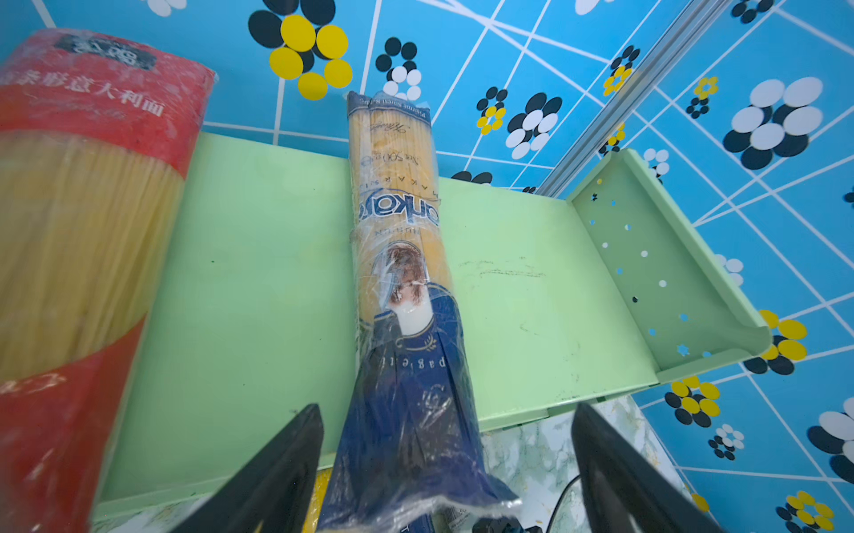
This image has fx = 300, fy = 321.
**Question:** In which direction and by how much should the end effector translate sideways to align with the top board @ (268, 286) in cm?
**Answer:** Approximately 9.7cm to the left.

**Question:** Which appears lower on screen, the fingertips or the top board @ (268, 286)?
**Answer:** In the picture, the fingertips appear lower than the top board @ (268, 286).

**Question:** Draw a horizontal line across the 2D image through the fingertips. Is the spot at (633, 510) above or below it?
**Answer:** In the 2D image, the spot at (633, 510) is below the fingertips.

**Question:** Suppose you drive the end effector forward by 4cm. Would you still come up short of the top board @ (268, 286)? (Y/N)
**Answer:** Y

